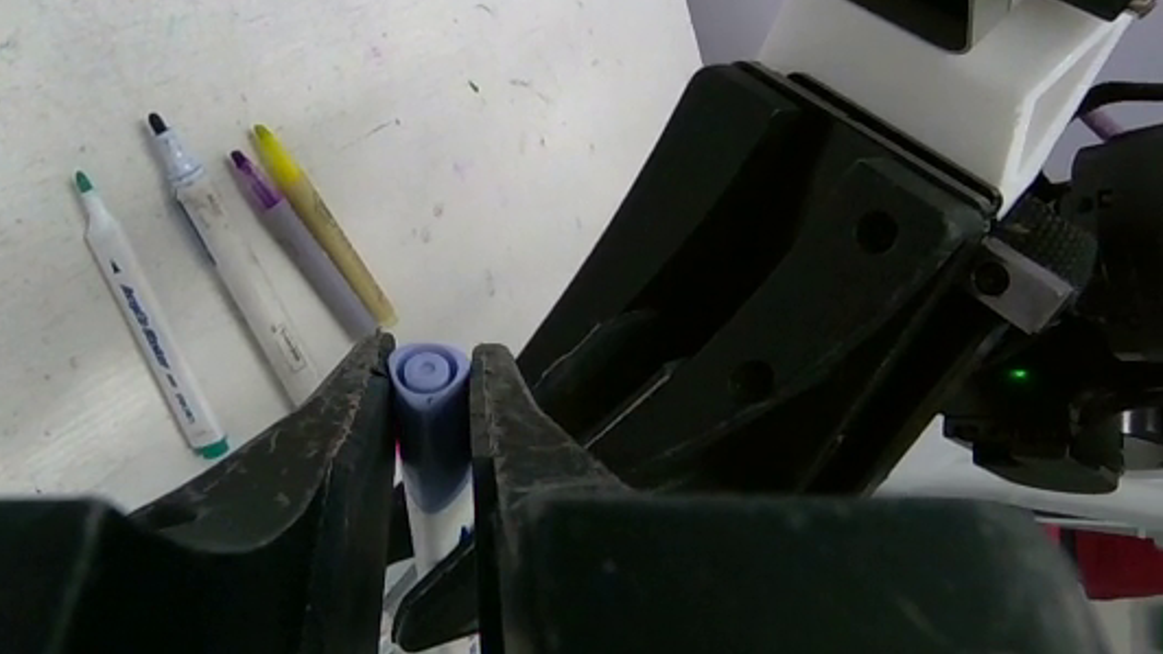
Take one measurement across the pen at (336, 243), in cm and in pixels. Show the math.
Actual size ≈ 10.5 cm
Opposite edges: (254, 127), (393, 324)
Apparent size = √((393 − 254)² + (324 − 127)²) = 241 px
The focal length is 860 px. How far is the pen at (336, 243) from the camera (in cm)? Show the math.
Depth = focal length × actual size / apparent size = 860 × 10.5 / 241 = 37.5 cm
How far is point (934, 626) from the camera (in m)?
0.031
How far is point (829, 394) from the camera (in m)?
0.157
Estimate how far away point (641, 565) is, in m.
0.032
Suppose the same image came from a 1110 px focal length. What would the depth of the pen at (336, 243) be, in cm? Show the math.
Depth = focal length × actual size / apparent size = 1110 × 10.5 / 241 = 48.4 cm
